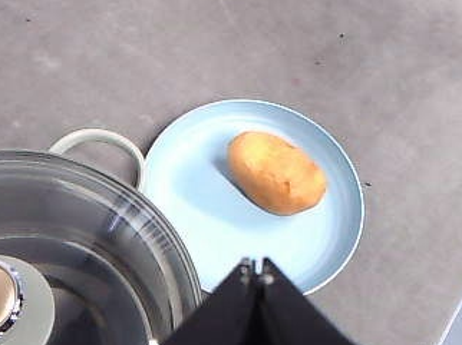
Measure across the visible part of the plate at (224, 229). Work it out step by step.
True size ≈ 20.1 cm
Edges: (203, 106), (316, 289)
Apparent size = √((316 − 203)² + (289 − 106)²) = 215 px
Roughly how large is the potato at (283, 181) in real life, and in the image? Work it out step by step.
True size ≈ 8.8 cm
Edges: (238, 136), (309, 207)
Apparent size = √((309 − 238)² + (207 − 136)²) = 100 px
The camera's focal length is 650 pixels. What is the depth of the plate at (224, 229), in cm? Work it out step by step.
Depth = focal length × true size / apparent size = 650 × 20.1 / 215 = 60.8 cm
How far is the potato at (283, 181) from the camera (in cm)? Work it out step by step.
Depth = focal length × true size / apparent size = 650 × 8.8 / 100 = 57.2 cm
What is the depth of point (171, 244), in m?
0.426
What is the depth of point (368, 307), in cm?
56.7
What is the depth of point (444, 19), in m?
0.774
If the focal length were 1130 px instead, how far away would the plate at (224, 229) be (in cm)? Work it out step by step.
Depth = focal length × true size / apparent size = 1130 × 20.1 / 215 = 105.6 cm
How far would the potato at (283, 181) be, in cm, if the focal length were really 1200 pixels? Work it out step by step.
Depth = focal length × true size / apparent size = 1200 × 8.8 / 100 = 105.6 cm
